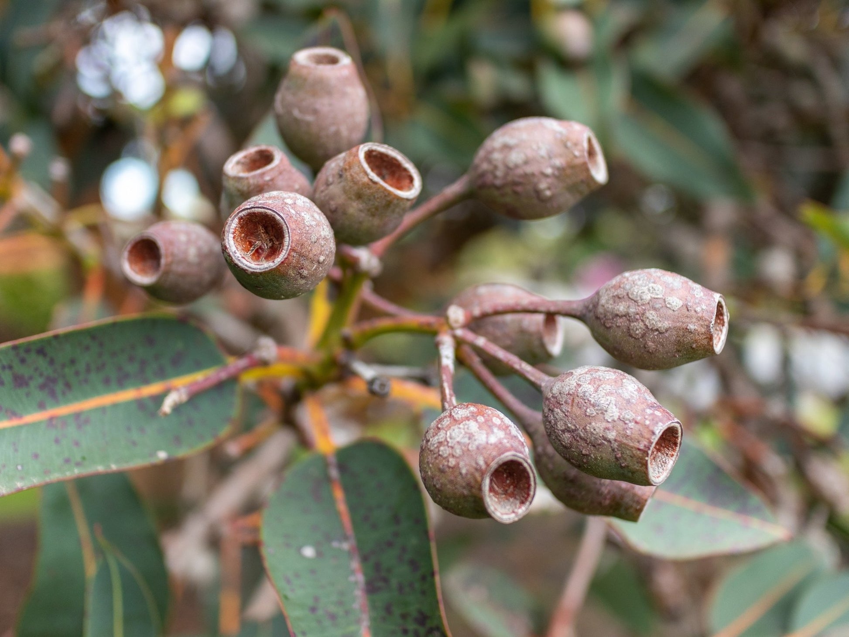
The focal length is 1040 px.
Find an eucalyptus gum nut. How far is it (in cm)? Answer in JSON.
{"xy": [657, 318], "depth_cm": 19.7}
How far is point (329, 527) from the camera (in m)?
0.235
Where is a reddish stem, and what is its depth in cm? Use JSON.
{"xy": [234, 369], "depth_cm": 23.1}
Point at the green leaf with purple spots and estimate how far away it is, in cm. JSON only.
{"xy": [700, 515], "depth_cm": 26.0}
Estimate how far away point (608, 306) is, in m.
0.204
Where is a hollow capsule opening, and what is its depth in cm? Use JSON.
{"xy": [509, 488], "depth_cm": 19.0}
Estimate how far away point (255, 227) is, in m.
0.194
